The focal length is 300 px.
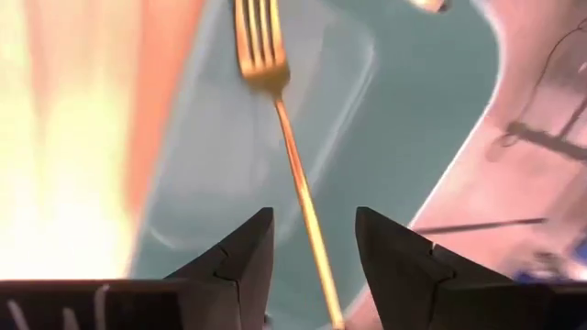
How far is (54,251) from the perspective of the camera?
16.6cm

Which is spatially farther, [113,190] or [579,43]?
[579,43]

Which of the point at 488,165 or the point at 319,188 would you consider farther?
the point at 488,165

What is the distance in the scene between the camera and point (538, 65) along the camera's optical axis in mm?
1837

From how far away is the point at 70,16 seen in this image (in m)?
0.121

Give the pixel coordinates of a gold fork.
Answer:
(285,129)

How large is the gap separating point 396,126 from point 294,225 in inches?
4.20

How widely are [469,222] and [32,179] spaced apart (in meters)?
3.026

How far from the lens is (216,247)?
0.239 feet

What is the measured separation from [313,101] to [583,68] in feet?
9.433

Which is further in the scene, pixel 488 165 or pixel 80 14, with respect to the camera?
pixel 488 165

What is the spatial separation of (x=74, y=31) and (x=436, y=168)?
0.186 m

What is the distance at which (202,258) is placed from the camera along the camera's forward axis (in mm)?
67

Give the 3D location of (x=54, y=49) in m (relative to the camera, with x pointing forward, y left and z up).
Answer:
(0.124, 0.099, 0.049)

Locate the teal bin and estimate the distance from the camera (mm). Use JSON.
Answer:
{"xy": [413, 110], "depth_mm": 175}

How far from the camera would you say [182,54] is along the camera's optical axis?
0.147 meters

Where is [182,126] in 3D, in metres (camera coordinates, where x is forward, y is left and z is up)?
(0.164, 0.060, 0.022)

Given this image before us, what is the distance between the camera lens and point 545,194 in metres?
3.124

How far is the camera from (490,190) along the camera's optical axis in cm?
246.2
